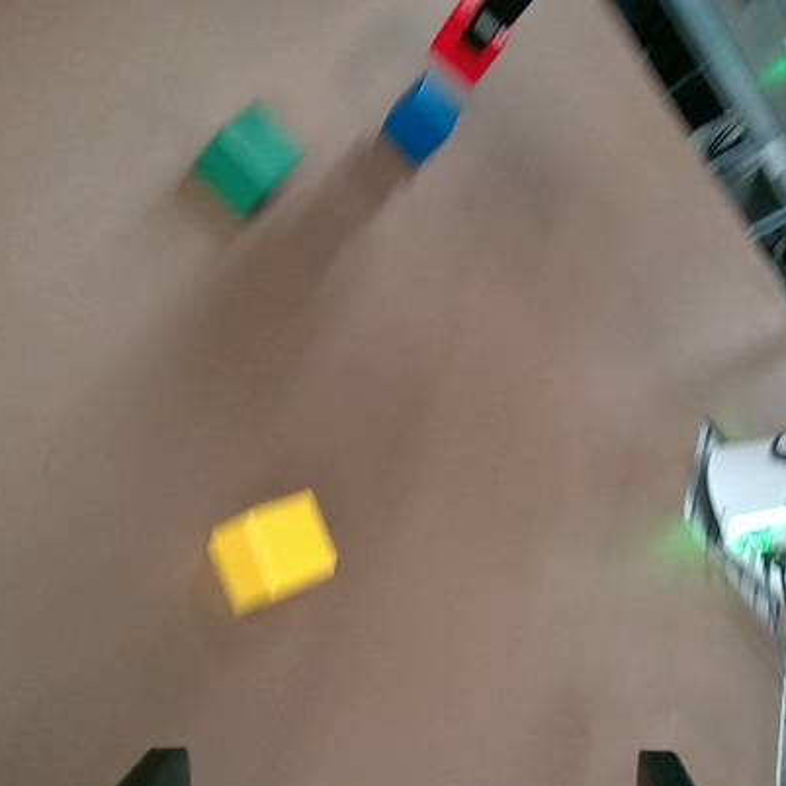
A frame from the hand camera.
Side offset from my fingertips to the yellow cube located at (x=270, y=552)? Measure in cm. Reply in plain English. Laterally, the yellow cube located at (x=270, y=552) lies away from the gripper tips by 11.0 centimeters left.
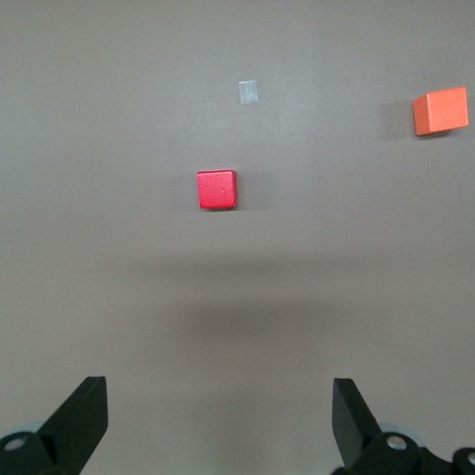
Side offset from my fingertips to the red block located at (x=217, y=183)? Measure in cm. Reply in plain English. Laterally, the red block located at (x=217, y=183) lies away from the gripper tips by 2.9 centimeters left.
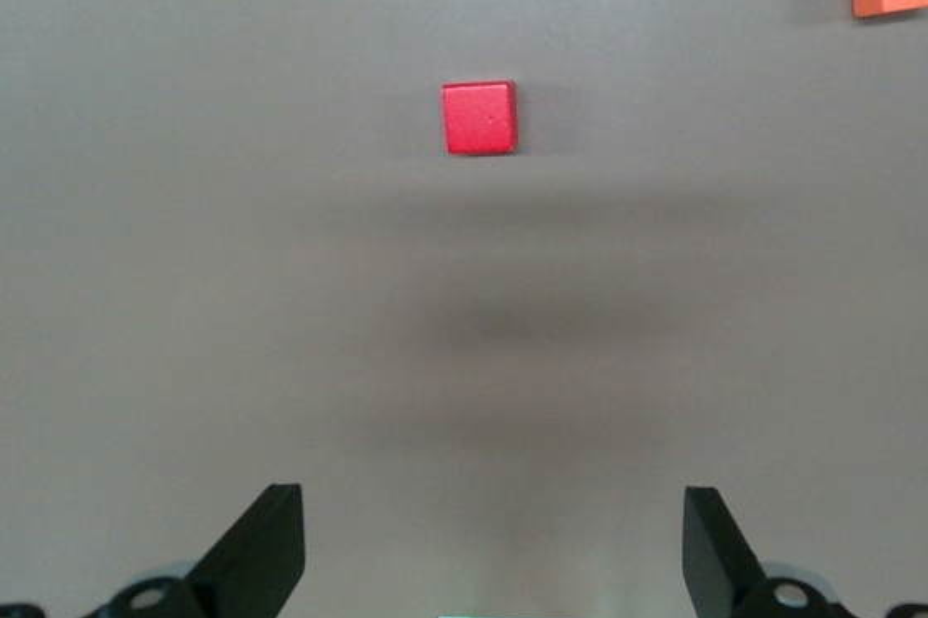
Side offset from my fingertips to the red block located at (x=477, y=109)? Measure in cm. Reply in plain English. Laterally, the red block located at (x=477, y=109) lies away from the gripper tips by 3.3 centimeters left.
